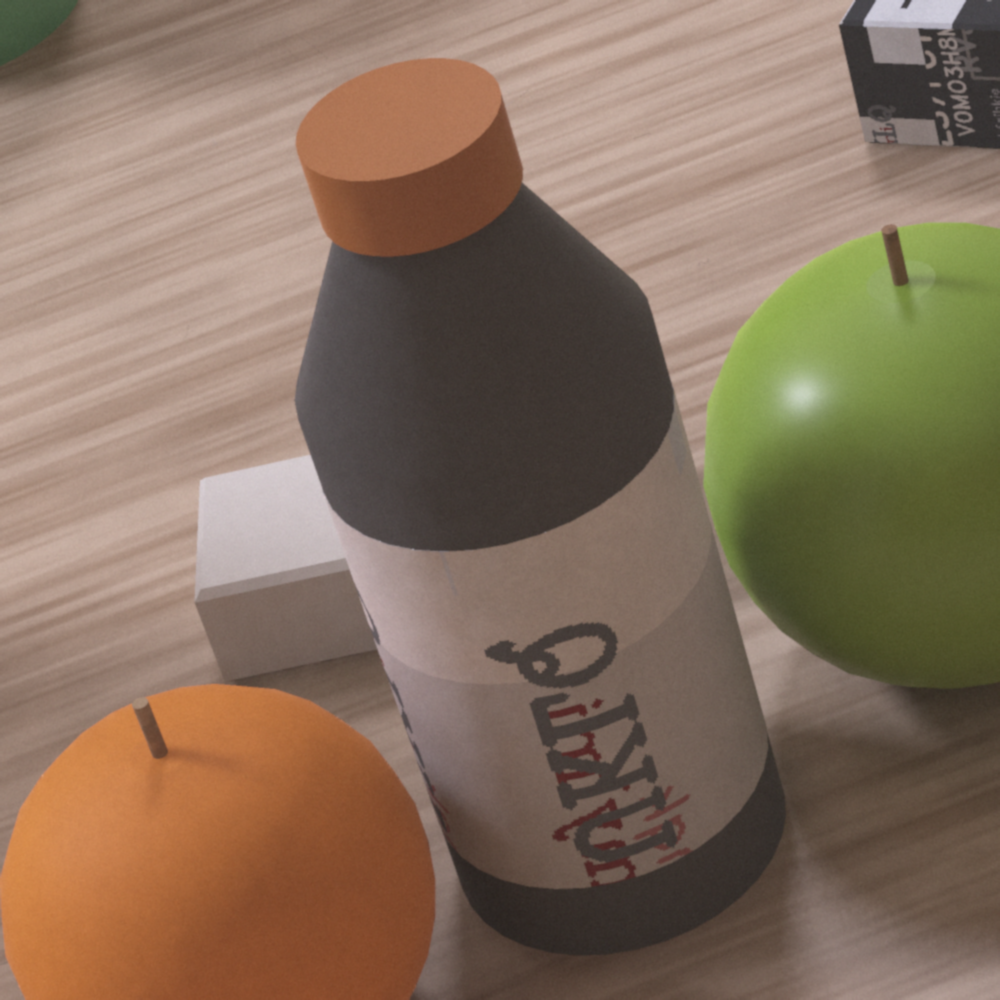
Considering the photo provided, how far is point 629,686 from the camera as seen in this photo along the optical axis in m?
0.588

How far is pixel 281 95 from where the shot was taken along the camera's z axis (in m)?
0.846

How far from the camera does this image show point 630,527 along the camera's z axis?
575 mm

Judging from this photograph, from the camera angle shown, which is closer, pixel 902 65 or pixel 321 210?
pixel 321 210

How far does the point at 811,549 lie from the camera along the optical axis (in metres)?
0.611

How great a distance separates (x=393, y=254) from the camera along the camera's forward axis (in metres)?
0.552

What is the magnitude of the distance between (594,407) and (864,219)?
8.14 inches

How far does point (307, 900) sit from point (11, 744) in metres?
0.135

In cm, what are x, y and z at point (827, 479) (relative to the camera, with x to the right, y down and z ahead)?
(5.0, -0.3, 60.6)

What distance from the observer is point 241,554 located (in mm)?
686

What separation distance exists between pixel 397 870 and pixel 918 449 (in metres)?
0.102

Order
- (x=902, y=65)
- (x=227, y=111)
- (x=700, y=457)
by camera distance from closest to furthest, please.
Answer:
(x=700, y=457) < (x=902, y=65) < (x=227, y=111)

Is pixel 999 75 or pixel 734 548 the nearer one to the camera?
pixel 734 548

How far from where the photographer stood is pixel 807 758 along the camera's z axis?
64.2 centimetres

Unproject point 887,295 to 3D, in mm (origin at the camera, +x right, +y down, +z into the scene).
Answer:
(60, -32, 615)

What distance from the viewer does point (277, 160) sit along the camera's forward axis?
0.825 metres

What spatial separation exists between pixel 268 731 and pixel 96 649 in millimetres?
128
